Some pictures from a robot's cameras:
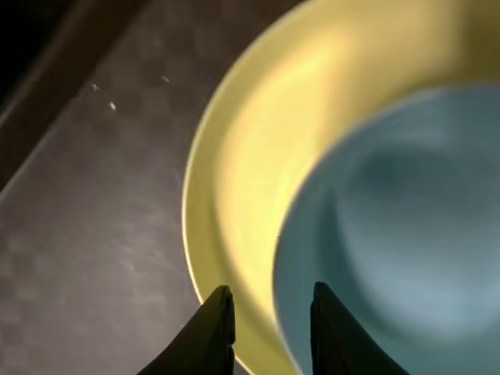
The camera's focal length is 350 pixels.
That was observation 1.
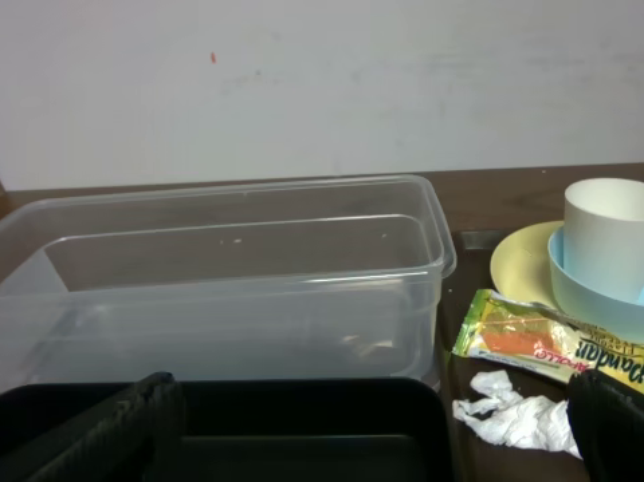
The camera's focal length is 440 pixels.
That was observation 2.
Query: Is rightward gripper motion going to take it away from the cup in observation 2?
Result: no
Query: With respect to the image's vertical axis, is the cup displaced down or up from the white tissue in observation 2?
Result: up
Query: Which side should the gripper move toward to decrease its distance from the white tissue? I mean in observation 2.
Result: right
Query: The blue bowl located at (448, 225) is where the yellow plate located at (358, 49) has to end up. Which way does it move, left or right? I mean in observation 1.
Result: right
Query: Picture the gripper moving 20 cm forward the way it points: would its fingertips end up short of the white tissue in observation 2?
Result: no
